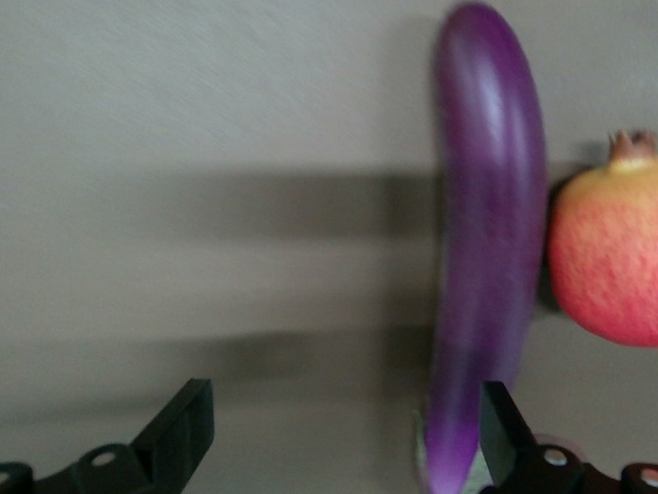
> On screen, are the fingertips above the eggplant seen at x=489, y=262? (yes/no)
no
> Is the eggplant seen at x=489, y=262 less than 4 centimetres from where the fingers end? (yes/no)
no
